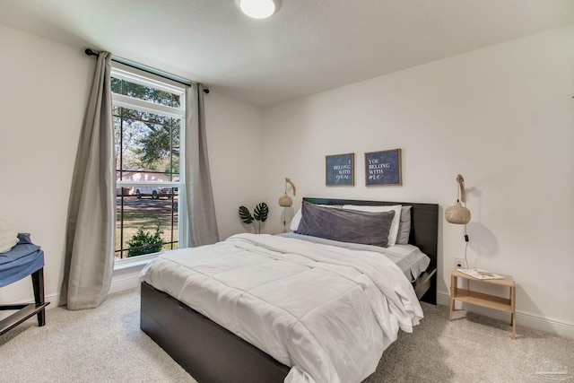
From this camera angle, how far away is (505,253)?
2318 millimetres

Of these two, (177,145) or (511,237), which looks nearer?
(511,237)

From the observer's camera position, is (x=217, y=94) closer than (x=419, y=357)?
No

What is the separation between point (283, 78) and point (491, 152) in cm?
226

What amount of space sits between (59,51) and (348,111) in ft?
9.97

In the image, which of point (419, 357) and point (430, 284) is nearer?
point (419, 357)

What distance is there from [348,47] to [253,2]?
3.33ft

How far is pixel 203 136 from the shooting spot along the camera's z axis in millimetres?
3438

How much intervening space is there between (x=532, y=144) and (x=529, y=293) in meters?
1.25

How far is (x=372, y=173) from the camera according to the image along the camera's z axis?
10.1ft

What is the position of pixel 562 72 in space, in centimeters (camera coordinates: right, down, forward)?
(220, -95, 209)

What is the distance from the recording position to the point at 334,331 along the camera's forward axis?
3.97 ft

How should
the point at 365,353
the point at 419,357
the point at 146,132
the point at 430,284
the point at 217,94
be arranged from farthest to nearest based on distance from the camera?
the point at 217,94 > the point at 146,132 > the point at 430,284 > the point at 419,357 > the point at 365,353

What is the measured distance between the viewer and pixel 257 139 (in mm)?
4301

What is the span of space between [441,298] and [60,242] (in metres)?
3.75

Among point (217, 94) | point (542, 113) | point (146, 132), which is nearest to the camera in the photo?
point (542, 113)

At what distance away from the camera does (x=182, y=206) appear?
3426 mm

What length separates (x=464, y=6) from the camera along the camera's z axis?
1.86 metres

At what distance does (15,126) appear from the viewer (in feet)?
7.38

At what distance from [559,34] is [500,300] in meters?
2.21

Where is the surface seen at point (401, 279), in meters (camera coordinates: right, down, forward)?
(0.78, 0.60, 1.80)

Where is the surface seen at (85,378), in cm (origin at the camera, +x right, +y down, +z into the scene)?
(-122, 113, 159)

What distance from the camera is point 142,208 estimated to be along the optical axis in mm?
3154
